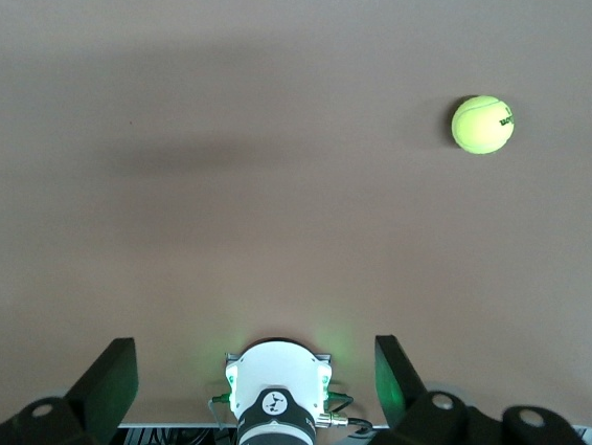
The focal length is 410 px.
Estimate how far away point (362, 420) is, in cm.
75.3
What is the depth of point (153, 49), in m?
0.484
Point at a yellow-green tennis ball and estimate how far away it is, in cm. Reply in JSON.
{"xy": [483, 125], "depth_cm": 46.7}
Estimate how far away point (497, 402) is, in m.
0.770
